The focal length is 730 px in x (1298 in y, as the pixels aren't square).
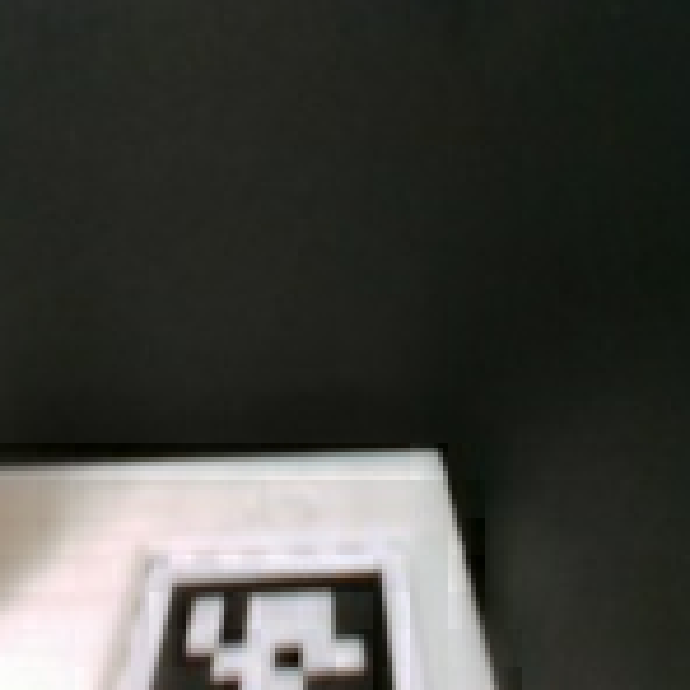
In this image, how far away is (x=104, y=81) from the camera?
0.274 ft

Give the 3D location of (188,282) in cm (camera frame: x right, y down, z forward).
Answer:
(-1.9, -0.4, 8.7)

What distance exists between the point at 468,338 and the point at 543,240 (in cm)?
1.1

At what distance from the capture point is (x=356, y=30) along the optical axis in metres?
0.08

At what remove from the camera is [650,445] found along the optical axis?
0.09m

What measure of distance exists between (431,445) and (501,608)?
16 mm

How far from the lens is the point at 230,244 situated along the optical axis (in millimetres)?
87

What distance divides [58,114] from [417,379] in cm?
4.5

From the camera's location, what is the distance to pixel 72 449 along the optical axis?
3.56 inches

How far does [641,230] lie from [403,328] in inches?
1.13

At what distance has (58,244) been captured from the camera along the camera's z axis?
3.40 inches

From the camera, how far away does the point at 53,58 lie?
8.3cm

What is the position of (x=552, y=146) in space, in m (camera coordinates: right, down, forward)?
(0.024, -0.013, 0.086)

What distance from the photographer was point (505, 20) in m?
0.08

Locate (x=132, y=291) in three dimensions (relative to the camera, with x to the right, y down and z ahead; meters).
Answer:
(-0.025, -0.004, 0.087)

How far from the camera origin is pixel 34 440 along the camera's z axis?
0.09 meters

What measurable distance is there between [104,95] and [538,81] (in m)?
0.05
